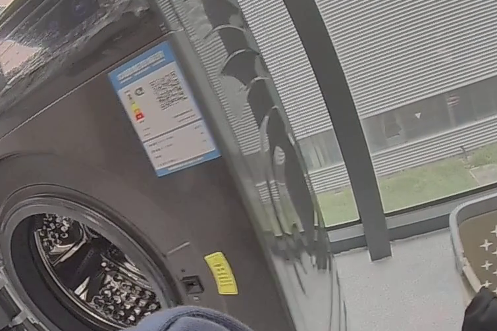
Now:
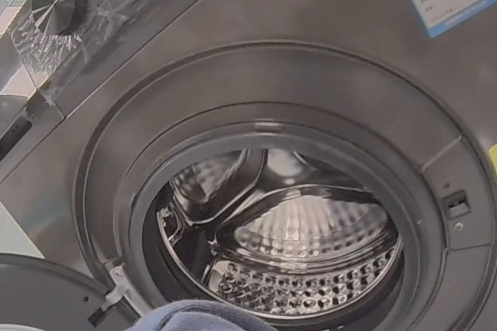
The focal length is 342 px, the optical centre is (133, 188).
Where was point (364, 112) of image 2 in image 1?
[126, 211]
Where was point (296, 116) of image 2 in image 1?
[90, 203]
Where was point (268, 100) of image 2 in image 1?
[73, 188]
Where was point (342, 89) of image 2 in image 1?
[111, 193]
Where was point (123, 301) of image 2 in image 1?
[3, 291]
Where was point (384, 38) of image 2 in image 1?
[132, 170]
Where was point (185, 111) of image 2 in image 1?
[29, 181]
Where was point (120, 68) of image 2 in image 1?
out of view
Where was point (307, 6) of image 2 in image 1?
[86, 139]
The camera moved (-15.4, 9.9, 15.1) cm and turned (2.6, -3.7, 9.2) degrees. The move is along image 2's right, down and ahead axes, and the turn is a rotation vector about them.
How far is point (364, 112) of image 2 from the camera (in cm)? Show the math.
Match in image 1: (126, 211)
Lens distortion: too large to triangulate
Estimated depth ≈ 22.8 cm
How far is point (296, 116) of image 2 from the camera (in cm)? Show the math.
Match in image 1: (90, 203)
Lens distortion: too large to triangulate
Estimated depth ≈ 25.8 cm
